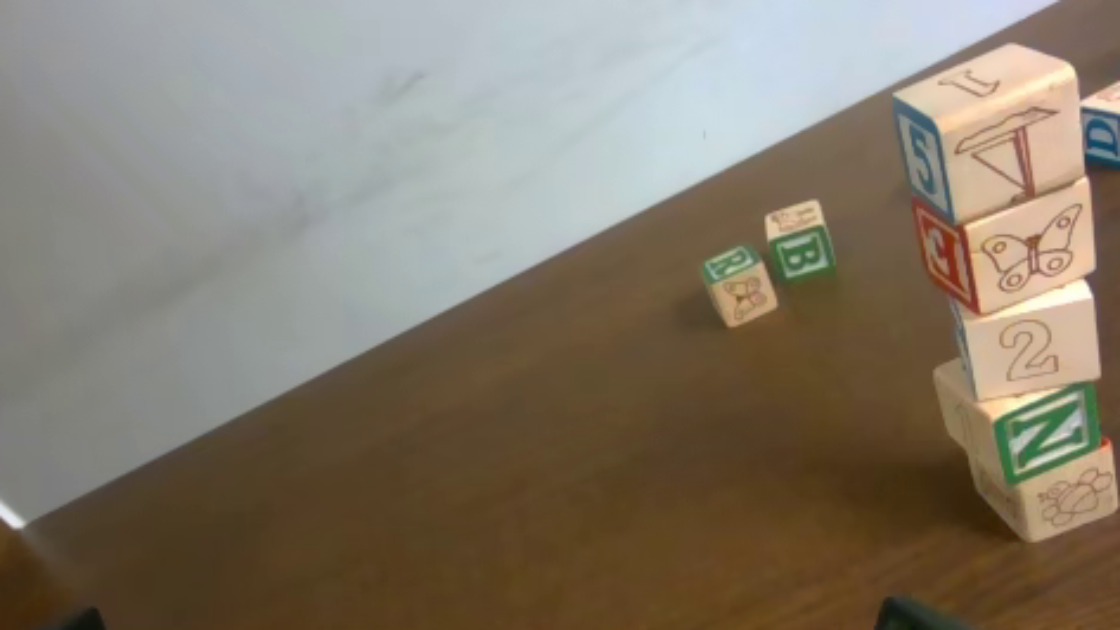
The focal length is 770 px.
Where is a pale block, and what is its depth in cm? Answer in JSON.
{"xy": [986, 119], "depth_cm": 18.2}
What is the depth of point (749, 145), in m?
0.59
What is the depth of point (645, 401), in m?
0.41
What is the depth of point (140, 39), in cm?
52.4
